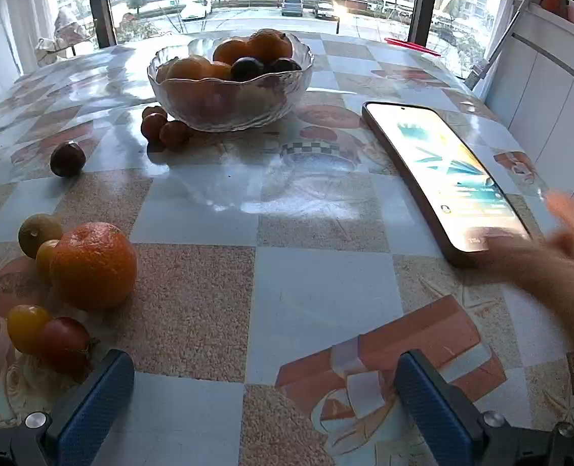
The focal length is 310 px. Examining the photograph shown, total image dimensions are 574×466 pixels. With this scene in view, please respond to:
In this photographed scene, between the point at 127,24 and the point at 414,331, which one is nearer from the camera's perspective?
the point at 414,331

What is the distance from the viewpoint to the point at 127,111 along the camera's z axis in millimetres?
240

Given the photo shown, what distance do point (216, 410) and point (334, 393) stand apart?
0.043 metres

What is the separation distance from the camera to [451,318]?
0.125 meters

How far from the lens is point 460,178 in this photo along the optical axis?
7.10 inches

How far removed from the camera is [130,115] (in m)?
0.234

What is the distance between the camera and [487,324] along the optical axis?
0.403 ft

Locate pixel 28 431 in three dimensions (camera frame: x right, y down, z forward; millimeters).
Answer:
(-66, 49, 46)

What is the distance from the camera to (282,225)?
15.5cm

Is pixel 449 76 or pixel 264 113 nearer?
pixel 264 113

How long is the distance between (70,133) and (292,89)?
0.649 ft

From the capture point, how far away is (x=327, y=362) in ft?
0.361

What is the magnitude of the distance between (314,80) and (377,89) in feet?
0.213

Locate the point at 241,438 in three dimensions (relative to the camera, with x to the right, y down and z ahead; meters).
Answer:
(-0.015, 0.070, 0.089)

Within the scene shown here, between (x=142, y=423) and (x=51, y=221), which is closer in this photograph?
(x=142, y=423)

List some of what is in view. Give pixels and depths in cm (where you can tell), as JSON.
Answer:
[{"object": "lit phone", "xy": [443, 173], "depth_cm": 18.2}, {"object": "glass bowl", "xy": [231, 114]}, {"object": "dark plum", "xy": [67, 158], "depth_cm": 16.8}, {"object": "red tomato", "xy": [65, 342], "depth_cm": 8.8}]

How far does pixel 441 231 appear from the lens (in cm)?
15.1

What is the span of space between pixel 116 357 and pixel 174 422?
32mm
